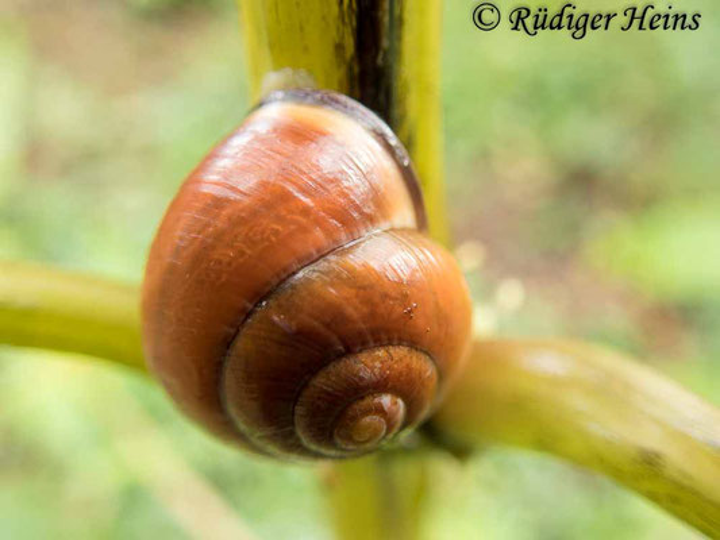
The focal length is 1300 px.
How wide must the gripper open to fit around the brown snail shell at column 303, row 285, in inches? The breadth of the brown snail shell at column 303, row 285 is about 0.8 inches.
